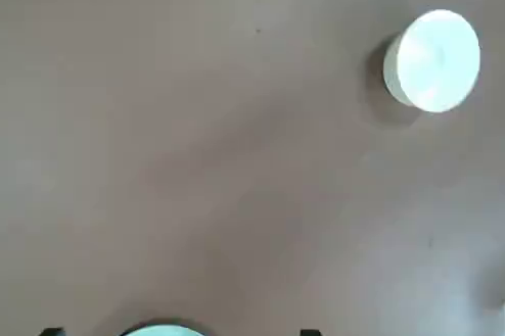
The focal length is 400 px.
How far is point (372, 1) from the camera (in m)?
0.505
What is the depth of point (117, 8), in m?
0.447
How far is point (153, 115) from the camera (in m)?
0.477
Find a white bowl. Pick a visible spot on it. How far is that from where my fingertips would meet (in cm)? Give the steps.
Where the fingertips would meet: pixel (185, 335), depth ≈ 15.6 cm
White bowl: pixel (433, 59), depth ≈ 53.5 cm
Ahead = object depth - fingertip depth = 53.5 - 15.6 = 37.9 cm
Right of the fingertips ≈ 31.8 cm
Down from the fingertips ≈ -25.1 cm
Straight-line distance = sqrt(ahead^2 + right^2 + down^2) = sqrt(37.9^2 + 31.8^2 + (-25.1)^2) = 55.5 cm
